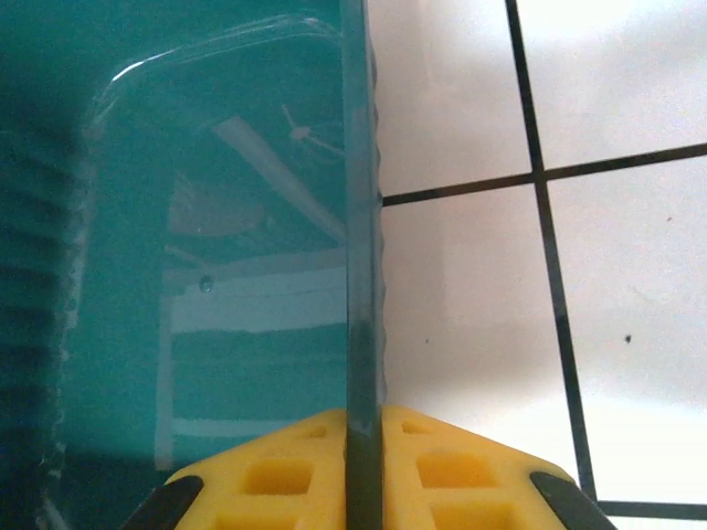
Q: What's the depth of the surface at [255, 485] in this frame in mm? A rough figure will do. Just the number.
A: 70
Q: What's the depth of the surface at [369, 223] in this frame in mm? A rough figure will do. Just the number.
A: 86
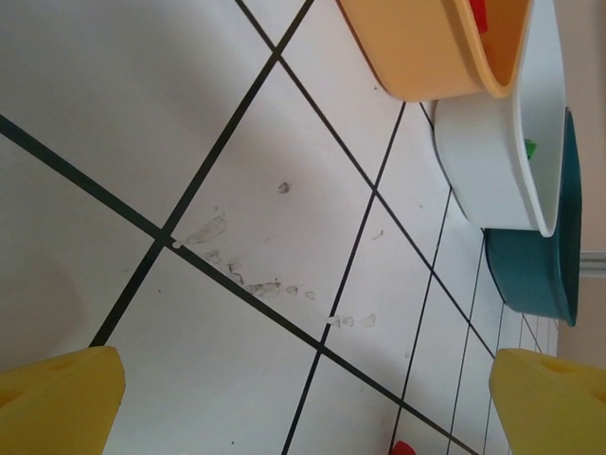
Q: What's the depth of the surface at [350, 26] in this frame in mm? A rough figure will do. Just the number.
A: 216
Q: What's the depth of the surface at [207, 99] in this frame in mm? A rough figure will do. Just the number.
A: 141
